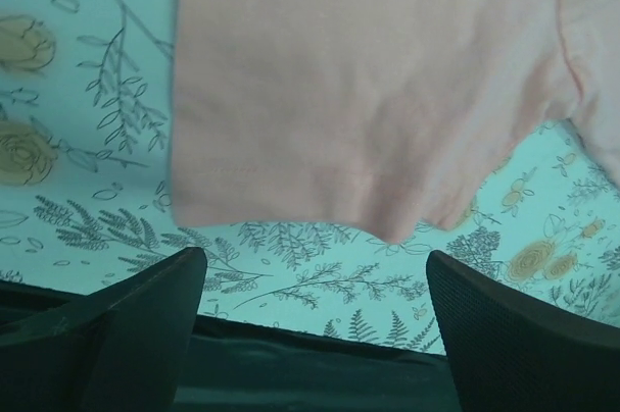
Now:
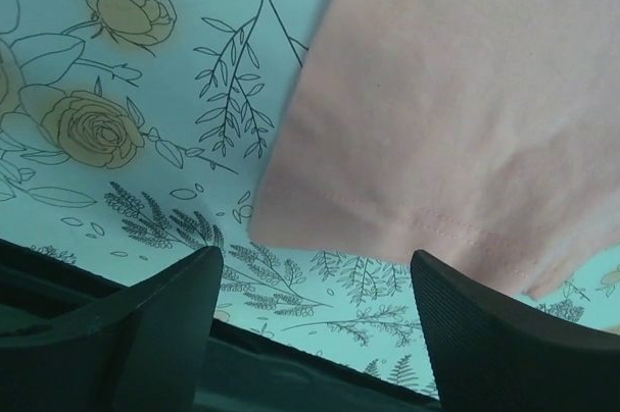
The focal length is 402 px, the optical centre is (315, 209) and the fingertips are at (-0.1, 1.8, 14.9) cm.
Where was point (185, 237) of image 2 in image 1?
[118, 234]
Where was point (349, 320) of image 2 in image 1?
[292, 286]
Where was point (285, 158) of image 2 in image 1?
[185, 144]
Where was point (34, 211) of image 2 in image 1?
out of view
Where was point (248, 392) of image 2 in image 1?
[222, 378]
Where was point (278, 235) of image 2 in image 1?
[201, 216]
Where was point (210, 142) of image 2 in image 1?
[115, 143]
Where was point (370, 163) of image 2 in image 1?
[259, 135]
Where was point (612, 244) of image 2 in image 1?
[497, 167]
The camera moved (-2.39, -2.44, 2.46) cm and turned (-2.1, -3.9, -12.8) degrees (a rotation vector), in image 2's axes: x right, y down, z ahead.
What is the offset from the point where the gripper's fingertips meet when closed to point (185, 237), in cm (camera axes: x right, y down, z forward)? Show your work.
Match in image 1: (118, 234)
Lens distortion: small
Without the rotation = (118, 234) rotated by (2.1, 3.9, 12.8) degrees = (152, 179)
Disparity in y = 179 - 237 = -58 px
Pixels from centre = 179 - 209 = -30 px
Depth = (focal length * move down - pixels from centre * move ahead) / disparity = (402 * (-2.44) - (-30) * 2.46) / (-58) = (-980.88 - (-73.8)) / (-58) = -907.08 / (-58) = 15.6 cm
Right of the camera = (x - centre x) * depth / focal length = (185 - 315) * 15.6 / 402 = -5.0 cm
Down from the camera = (y - centre y) * depth / focal length = (237 - 209) * 15.6 / 402 = 1.1 cm
From the fingertips = (right, down, depth) - fingertips = (-5.0, 1.1, 15.6) - (-0.1, 1.8, 14.9) = (-4.9, -0.7, 0.7) cm
Would the fingertips close on that exact spot? maybe
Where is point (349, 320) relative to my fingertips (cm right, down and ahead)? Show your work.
Match in image 1: (292, 286)
Lens distortion: small
Without the rotation = (292, 286) rotated by (2.1, 3.9, 12.8) degrees = (305, 267)
Disparity in y = 267 - 320 = -53 px
Pixels from centre = 267 - 209 = 58 px
Depth = (focal length * move down - pixels from centre * move ahead) / disparity = (402 * (-2.44) - 58 * 2.46) / (-53) = (-980.88 - 142.68) / (-53) = -1123.56 / (-53) = 21.2 cm
Right of the camera = (x - centre x) * depth / focal length = (349 - 315) * 21.2 / 402 = 1.8 cm
Down from the camera = (y - centre y) * depth / focal length = (320 - 209) * 21.2 / 402 = 5.9 cm
From the fingertips = (right, down, depth) - fingertips = (1.8, 5.9, 21.2) - (-0.1, 1.8, 14.9) = (1.9, 4.1, 6.3) cm
Would the fingertips close on that exact spot? no
